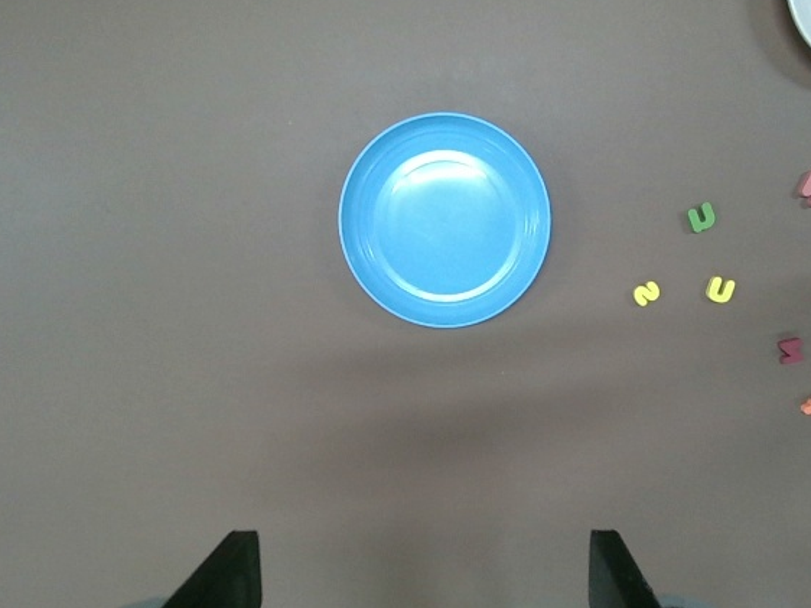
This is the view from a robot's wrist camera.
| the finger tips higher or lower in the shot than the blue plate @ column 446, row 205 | lower |
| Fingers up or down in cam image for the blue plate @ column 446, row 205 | up |
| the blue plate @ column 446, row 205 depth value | 53.5 cm |
